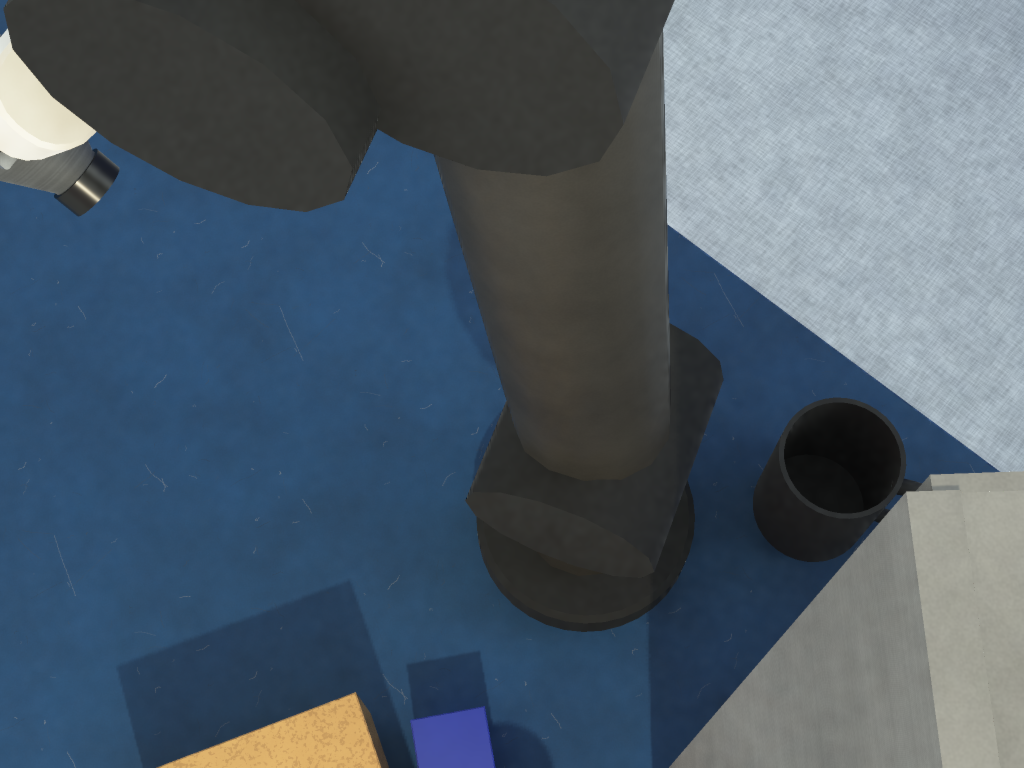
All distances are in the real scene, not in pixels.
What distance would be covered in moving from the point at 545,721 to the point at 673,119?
1.224 metres

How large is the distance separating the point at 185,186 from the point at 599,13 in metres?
0.734

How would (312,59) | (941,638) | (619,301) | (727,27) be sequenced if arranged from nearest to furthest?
(941,638), (312,59), (619,301), (727,27)

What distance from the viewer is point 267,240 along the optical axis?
101.9cm

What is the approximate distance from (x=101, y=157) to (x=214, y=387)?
316 mm

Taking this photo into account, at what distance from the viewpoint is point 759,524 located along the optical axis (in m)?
0.941

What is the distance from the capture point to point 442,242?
1.018 m

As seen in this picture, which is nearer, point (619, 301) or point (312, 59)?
point (312, 59)

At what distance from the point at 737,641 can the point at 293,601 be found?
277mm

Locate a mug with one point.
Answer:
(833, 476)

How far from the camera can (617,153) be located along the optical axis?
1.499 feet

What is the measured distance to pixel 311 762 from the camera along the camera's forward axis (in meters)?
0.814

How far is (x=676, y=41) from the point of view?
79.53 inches

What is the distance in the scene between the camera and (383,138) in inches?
41.18

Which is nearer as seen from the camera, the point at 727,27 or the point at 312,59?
the point at 312,59

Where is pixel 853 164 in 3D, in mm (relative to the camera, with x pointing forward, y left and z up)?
(1953, -447, 288)

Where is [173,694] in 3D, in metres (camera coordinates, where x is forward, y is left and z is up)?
(0.913, 0.207, -0.190)

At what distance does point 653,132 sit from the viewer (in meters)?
0.472
